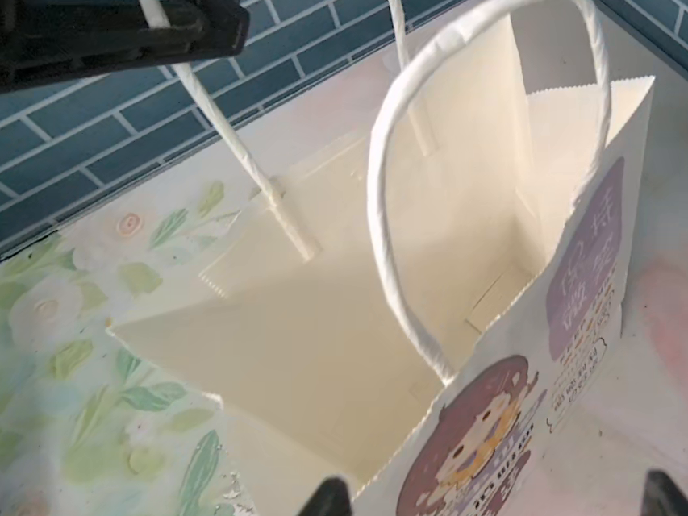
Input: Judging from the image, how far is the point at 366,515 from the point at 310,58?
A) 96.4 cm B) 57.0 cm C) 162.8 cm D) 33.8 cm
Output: B)
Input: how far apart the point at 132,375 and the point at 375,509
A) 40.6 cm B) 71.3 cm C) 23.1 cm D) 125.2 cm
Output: A)
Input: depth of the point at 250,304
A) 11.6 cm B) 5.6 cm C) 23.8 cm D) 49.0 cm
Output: C)
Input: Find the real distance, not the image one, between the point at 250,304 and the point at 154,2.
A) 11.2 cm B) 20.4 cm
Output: A)
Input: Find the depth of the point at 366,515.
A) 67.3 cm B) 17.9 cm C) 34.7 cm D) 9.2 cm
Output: B)
